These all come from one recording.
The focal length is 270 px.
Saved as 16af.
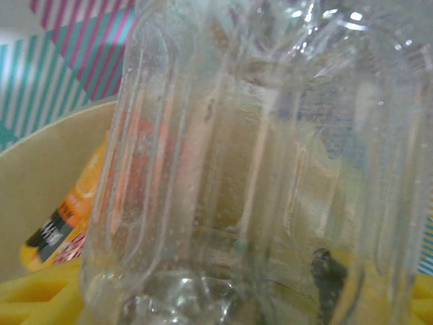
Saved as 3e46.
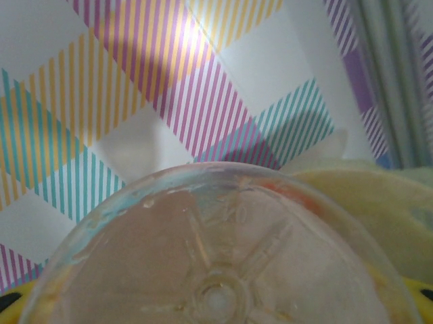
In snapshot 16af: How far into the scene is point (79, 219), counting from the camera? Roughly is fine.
Depth: 7 inches.
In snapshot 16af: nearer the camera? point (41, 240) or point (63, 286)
It looks like point (63, 286) is nearer.
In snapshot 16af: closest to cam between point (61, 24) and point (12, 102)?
The closer one is point (61, 24).
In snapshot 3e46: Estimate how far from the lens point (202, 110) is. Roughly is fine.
12 inches from the camera.
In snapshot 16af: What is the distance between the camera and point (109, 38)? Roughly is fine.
9 inches, roughly.
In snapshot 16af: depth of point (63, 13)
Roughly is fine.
It's 8 inches away.
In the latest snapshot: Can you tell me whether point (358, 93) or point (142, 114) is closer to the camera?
Should be point (142, 114).
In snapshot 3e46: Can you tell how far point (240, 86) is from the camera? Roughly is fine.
12 inches, roughly.
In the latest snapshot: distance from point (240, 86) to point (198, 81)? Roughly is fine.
Somewhere around 2 inches.
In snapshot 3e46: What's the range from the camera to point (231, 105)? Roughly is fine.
Close to 12 inches.
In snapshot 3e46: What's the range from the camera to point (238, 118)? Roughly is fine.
The depth is 13 inches.
